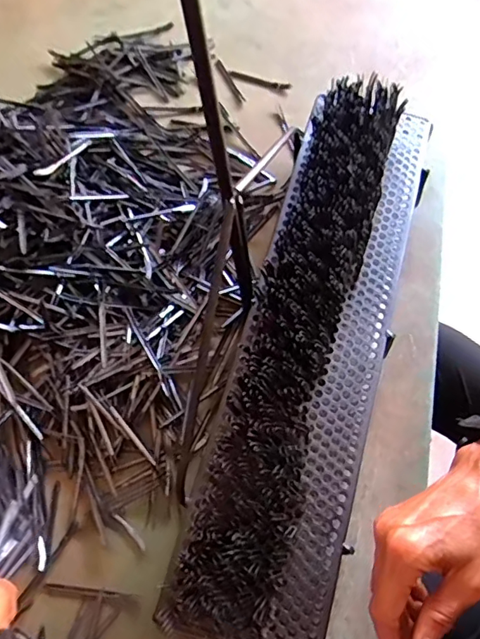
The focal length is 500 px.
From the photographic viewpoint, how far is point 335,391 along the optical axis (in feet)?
1.536

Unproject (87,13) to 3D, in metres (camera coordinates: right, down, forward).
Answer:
(-0.211, -0.434, 0.817)

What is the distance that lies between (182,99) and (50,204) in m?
0.285

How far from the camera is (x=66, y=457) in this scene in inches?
20.82

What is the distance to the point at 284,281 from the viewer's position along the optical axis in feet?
1.557

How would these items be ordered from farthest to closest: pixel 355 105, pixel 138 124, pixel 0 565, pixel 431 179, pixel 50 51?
1. pixel 50 51
2. pixel 138 124
3. pixel 431 179
4. pixel 355 105
5. pixel 0 565

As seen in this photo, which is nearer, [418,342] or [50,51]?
[418,342]

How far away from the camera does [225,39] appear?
0.779m

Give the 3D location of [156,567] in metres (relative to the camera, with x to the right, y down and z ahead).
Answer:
(-0.081, 0.245, 0.476)

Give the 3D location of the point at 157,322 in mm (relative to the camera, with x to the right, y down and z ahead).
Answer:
(-89, 7, 578)

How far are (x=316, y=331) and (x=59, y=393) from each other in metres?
0.278

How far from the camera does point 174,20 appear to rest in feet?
2.625

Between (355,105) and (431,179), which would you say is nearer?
(355,105)

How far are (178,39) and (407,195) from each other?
438 millimetres

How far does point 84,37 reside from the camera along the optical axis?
0.799 metres

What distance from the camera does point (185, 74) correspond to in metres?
0.762

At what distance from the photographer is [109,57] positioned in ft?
2.547

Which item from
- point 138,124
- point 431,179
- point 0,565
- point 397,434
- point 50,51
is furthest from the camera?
point 50,51

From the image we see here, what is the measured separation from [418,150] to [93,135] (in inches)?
15.75

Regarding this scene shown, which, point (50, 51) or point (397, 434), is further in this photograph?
point (50, 51)

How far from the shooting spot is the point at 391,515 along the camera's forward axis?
0.919 ft

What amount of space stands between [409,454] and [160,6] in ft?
2.361

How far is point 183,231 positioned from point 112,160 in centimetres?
13.6
